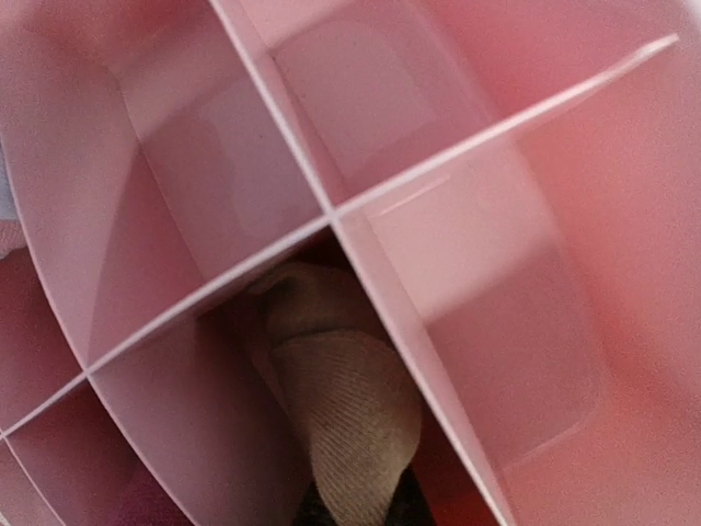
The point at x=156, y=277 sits 9.9 centimetres from the camera.
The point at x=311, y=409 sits 7.5 centimetres from the camera.
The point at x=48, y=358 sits 9.4 centimetres from the camera.
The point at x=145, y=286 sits 9.3 centimetres from the camera.
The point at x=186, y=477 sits 7.2 centimetres from the camera.
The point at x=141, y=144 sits 11.7 centimetres from the camera.
